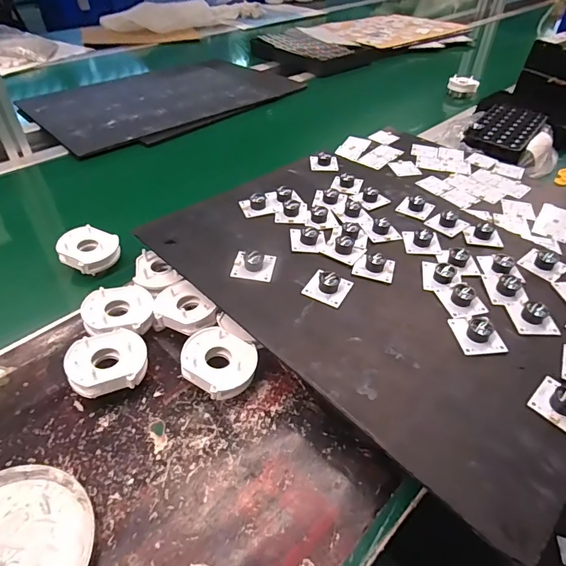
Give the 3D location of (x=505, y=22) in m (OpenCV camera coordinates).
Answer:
(0.968, -1.129, 1.790)

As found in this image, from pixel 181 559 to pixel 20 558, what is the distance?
0.117 meters

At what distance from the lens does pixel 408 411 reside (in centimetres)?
34.0

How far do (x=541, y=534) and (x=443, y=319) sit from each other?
195 mm

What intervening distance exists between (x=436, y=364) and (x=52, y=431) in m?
0.354

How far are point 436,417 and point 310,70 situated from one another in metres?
1.074

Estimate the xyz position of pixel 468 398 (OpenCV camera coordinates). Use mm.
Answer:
(159, 99, 353)

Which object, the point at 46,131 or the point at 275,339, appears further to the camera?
the point at 46,131

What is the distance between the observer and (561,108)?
0.833 meters

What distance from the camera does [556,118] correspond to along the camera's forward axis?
814mm

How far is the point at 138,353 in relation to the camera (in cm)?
40.1

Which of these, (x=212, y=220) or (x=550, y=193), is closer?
(x=212, y=220)

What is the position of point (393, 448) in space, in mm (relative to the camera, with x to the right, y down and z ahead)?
(85, 128, 318)

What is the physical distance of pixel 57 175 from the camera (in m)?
0.786

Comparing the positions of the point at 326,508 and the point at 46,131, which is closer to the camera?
the point at 326,508

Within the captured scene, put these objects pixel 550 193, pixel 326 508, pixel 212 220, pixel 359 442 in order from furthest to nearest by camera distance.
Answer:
pixel 550 193, pixel 212 220, pixel 359 442, pixel 326 508

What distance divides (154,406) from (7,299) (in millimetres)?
720

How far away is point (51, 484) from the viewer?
338 mm

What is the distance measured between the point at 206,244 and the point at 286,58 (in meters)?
0.942

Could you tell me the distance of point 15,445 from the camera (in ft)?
1.185

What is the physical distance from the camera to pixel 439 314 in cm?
42.4

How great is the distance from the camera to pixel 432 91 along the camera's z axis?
1.249 metres

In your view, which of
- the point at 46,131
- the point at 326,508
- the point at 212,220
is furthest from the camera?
the point at 46,131
